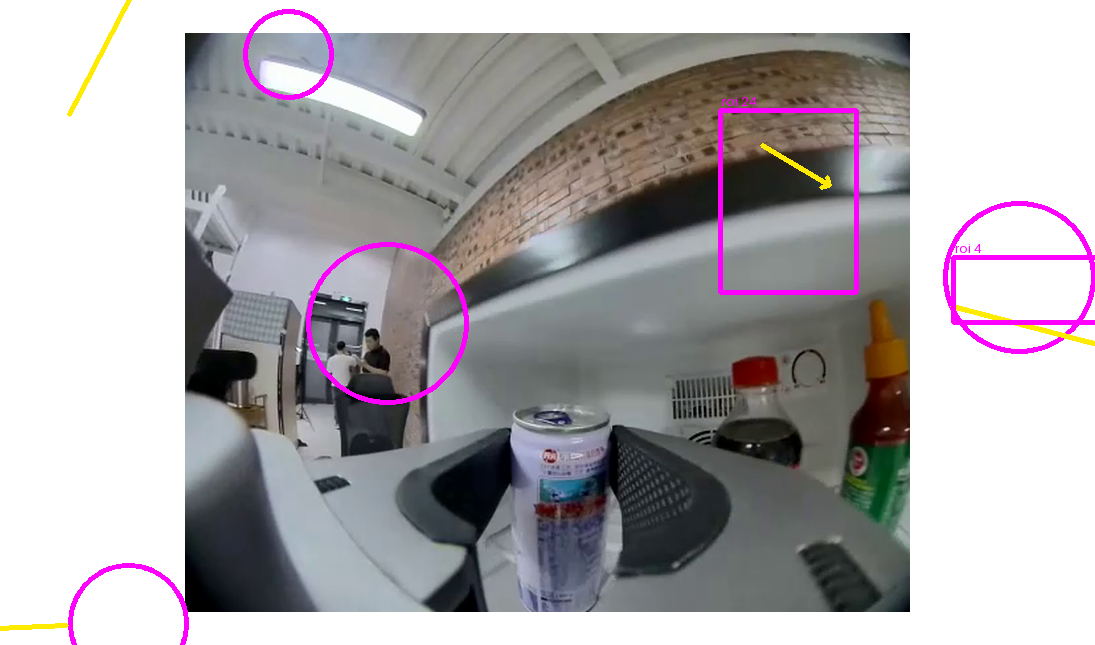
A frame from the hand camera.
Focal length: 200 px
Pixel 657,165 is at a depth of 51.5 cm.
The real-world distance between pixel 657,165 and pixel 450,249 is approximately 166.0 cm.
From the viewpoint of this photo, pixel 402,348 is 234.3 cm away.
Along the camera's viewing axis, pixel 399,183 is 153.6 cm out.
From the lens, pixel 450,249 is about 162.2 cm away.
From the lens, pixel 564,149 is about 85.2 cm away.
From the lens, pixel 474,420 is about 15.3 cm away.
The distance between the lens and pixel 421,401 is 14.7 cm.
